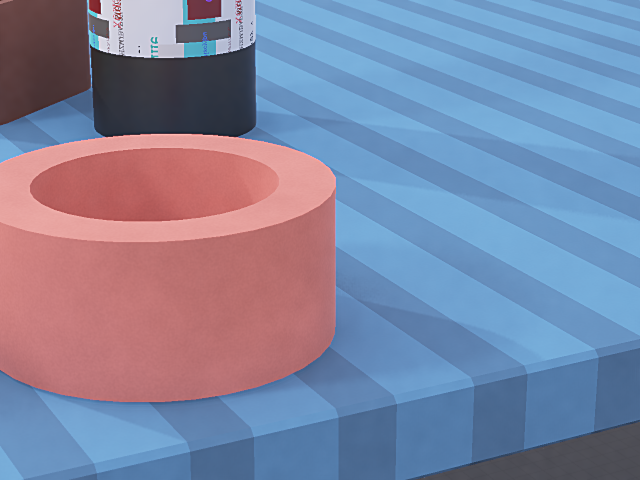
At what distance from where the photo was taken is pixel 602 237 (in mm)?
571

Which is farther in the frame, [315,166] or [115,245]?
[315,166]

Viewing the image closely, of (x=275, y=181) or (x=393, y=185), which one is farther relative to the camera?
(x=393, y=185)

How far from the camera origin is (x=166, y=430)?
0.420 meters

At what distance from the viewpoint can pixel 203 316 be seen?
0.429m

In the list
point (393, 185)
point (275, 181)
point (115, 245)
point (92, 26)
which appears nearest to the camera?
point (115, 245)

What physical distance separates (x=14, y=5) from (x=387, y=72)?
8.21 inches

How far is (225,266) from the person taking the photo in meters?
0.427

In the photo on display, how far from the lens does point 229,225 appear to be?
1.418 ft

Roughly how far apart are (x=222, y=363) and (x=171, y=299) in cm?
2.5

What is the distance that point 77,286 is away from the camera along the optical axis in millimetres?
426

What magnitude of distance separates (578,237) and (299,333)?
0.159 m

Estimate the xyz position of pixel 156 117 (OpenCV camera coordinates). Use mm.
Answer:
(-73, -54, 683)

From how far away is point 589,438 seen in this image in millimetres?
1969

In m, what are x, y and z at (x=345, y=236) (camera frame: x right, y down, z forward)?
(0.009, -0.001, 0.572)

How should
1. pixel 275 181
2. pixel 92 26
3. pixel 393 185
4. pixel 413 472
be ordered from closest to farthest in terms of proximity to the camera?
1. pixel 413 472
2. pixel 275 181
3. pixel 393 185
4. pixel 92 26

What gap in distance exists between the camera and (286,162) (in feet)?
1.610

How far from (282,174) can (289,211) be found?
0.037 m

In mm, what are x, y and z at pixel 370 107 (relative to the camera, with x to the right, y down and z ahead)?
(25, -65, 752)

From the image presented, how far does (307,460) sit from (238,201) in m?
0.106

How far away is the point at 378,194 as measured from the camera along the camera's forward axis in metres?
0.620

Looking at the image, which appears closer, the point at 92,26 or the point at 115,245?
the point at 115,245

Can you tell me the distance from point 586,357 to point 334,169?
8.20 inches
